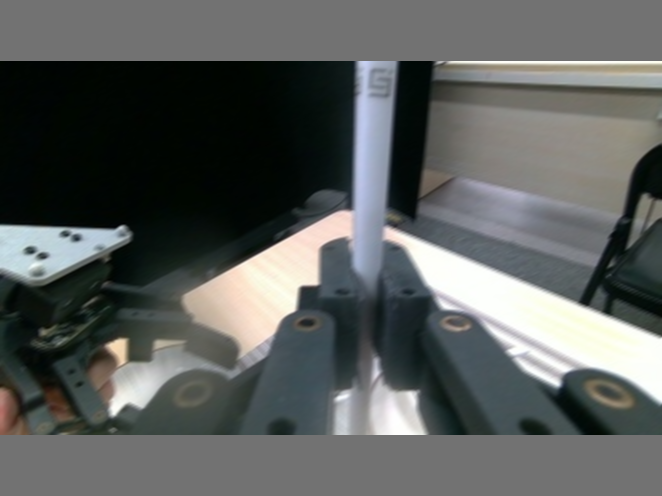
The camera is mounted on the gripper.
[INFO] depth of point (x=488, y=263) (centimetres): 151.6
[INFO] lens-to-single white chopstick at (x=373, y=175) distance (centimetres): 7.8
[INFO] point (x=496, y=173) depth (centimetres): 154.3
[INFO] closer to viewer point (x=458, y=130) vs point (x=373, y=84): point (x=373, y=84)
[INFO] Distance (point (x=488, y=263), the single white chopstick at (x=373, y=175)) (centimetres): 159.1
